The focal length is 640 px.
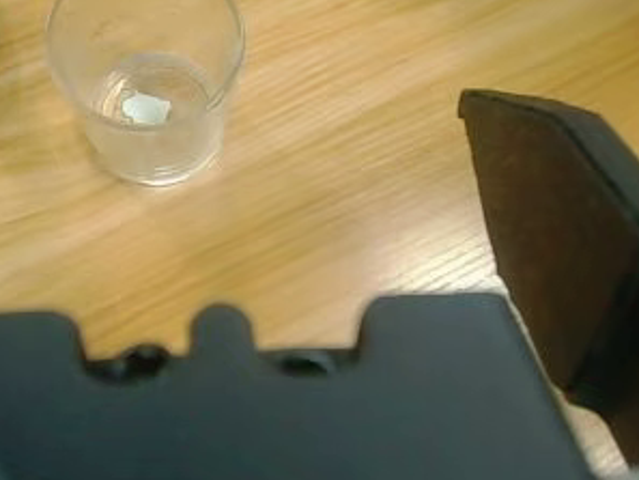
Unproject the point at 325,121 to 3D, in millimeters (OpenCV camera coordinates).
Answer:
(3, -58, 313)

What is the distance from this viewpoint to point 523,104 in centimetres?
10.4

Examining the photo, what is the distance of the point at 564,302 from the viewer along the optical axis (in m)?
0.095

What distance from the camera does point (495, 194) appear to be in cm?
11.2

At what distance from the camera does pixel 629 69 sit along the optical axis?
0.351m

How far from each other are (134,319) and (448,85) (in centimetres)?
19.1

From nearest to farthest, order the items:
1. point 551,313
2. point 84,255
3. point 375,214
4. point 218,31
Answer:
point 551,313
point 218,31
point 84,255
point 375,214

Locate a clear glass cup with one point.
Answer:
[143, 65]

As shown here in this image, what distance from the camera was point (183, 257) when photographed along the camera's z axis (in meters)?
0.287

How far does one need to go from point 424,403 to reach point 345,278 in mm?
247

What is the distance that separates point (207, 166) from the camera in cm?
29.7

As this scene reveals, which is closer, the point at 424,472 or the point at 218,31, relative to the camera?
the point at 424,472

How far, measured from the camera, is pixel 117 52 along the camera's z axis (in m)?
0.280

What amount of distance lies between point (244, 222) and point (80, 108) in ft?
0.329

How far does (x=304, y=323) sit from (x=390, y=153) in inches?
3.62

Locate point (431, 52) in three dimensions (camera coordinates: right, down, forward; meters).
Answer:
(0.056, -0.095, 0.331)

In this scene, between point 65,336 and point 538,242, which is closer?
point 65,336

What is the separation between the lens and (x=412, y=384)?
55mm
